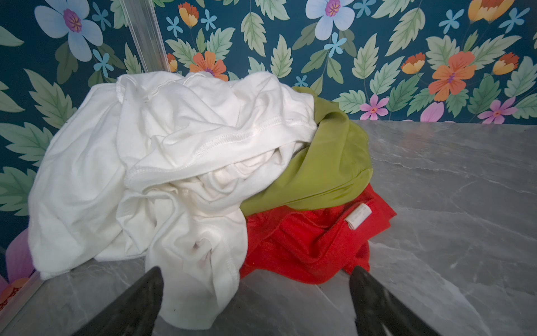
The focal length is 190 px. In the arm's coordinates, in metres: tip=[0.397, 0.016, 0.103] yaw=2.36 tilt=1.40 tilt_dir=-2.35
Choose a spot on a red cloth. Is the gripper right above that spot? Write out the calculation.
Red cloth: pixel (303, 245)
Where the gripper would land: (259, 335)
Offset right in the image ≈ 0.039 m
Offset up in the image ≈ 0.049 m
Image right, in the arm's axes = (cos(yaw), sin(yaw)) = (cos(2.36), sin(2.36)) = (-0.710, 0.704)
Image up, in the arm's axes = (-sin(yaw), cos(yaw)) = (-0.704, -0.710)
Move = offset right × image right + offset up × image up = 0.039 × (-0.710, 0.704) + 0.049 × (-0.704, -0.710) = (-0.062, -0.007) m
Goal = tip + move = (0.397, 0.016) + (-0.062, -0.007) = (0.335, 0.009) m
Length of the move = √((-0.062)² + (-0.007)²) = 0.062 m
Lined up (within 0.02 m)? 0.062 ≥ 0.02, so no
